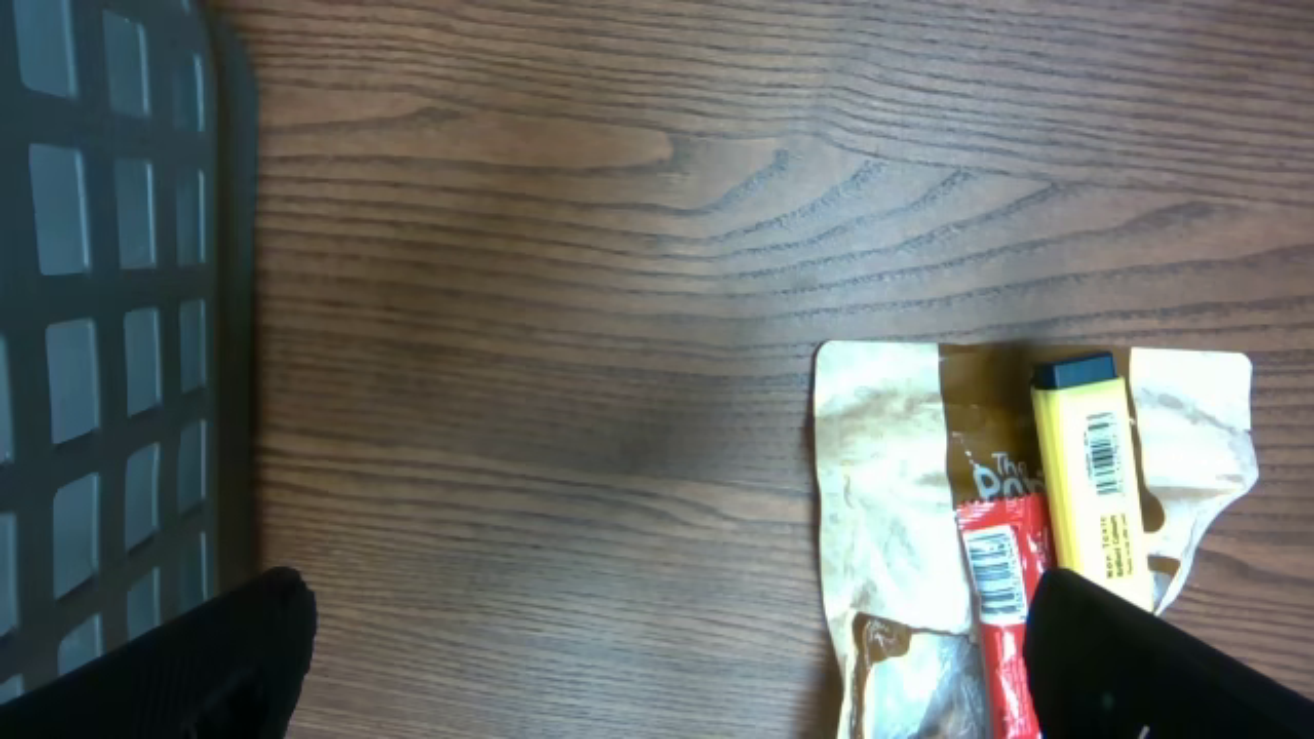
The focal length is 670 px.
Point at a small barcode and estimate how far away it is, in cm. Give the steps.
Position in the image: (1101, 423)
Endpoints: (1101, 413), (1105, 493)
Apparent size = sqrt((1105 - 1101)**2 + (493 - 413)**2) = 80 px
Physical size ~ 2.5 cm
Depth = focal length * physical size / apparent size = 670 * 2.5 / 80 = 20.9 cm
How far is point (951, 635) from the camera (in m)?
0.236
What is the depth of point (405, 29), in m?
0.224
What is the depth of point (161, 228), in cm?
17.1
